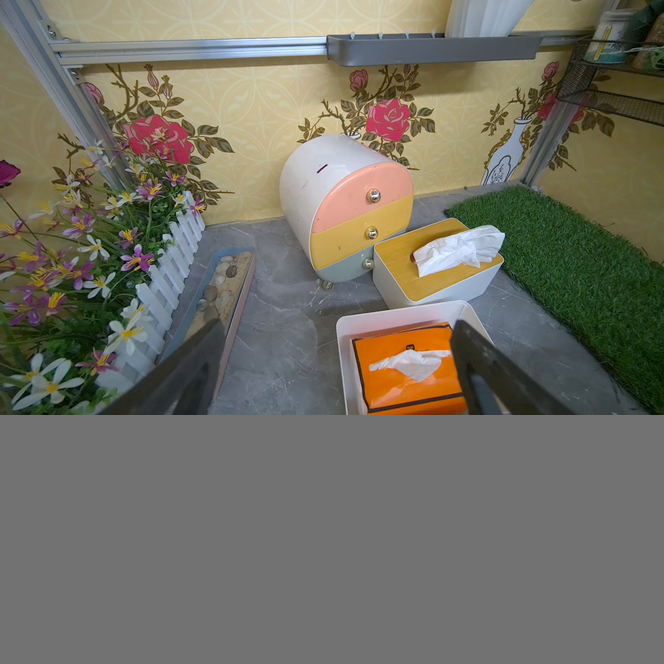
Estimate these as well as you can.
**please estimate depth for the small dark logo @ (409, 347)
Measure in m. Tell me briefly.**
Roughly 0.314 meters.

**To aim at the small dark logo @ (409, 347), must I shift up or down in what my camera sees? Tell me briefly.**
Down, in the image.

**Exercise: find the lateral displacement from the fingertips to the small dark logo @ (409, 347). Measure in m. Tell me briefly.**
0.102 meters right.

